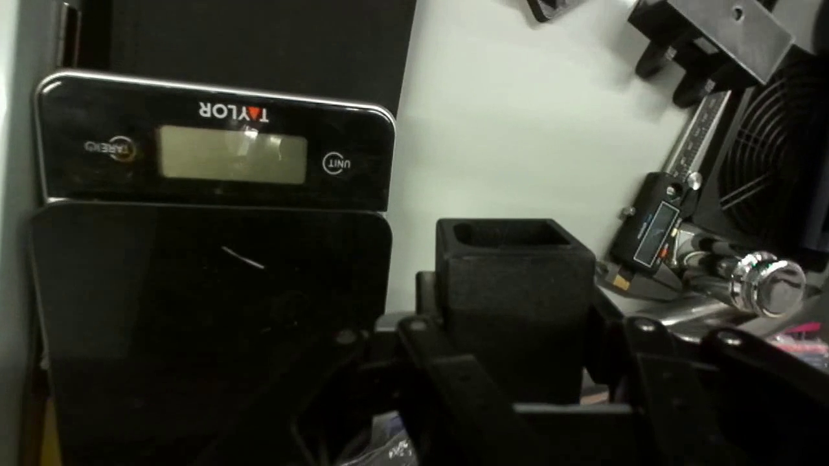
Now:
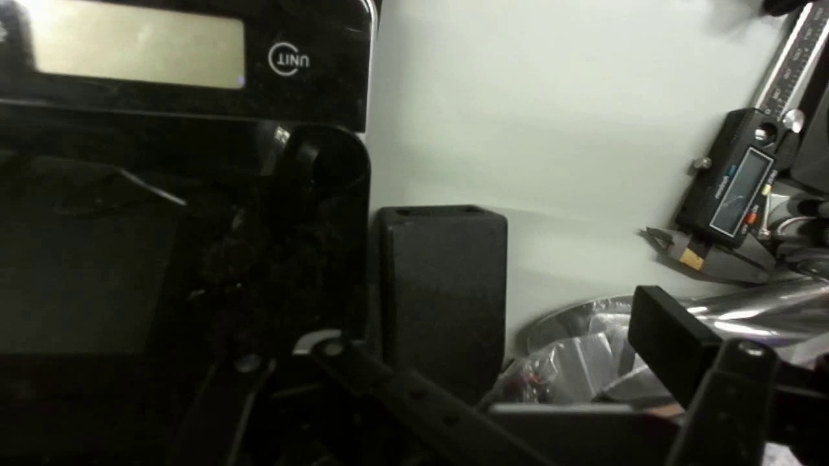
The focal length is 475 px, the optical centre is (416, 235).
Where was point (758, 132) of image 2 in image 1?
[669, 189]
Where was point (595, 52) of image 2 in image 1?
[551, 134]
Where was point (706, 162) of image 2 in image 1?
[632, 210]
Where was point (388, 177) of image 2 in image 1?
[399, 229]
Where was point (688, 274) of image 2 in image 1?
[618, 293]
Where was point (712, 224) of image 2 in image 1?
[635, 257]
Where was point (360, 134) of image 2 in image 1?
[383, 213]
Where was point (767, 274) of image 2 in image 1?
[677, 293]
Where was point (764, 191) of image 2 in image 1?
[673, 233]
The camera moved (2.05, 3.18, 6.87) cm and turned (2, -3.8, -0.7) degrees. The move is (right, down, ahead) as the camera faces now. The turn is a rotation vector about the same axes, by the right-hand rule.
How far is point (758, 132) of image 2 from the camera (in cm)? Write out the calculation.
In image 1: (669, 189)
Lens distortion: small
Corrected for the turn = (669, 189) rotated by (-2, 3.8, 0.7) degrees = (711, 208)
Parallax in y = 208 - 132 = 76 px
Pixels from centre = 208 - 235 = -27 px
Depth = (focal length * move down - pixels from centre * move ahead) / parallax = (475 * 3.18 - (-27) * 6.87) / 76 = (1510.5 - (-185.49)) / 76 = 1695.99 / 76 = 22.3 cm
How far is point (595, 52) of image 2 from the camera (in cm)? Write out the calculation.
In image 1: (551, 134)
Lens distortion: small
Corrected for the turn = (551, 134) rotated by (-2, 3.8, 0.7) degrees = (586, 151)
Parallax in y = 151 - 52 = 99 px
Pixels from centre = 151 - 235 = -84 px
Depth = (focal length * move down - pixels from centre * move ahead) / parallax = (475 * 3.18 - (-84) * 6.87) / 99 = (1510.5 - (-577.08)) / 99 = 2087.58 / 99 = 21.1 cm
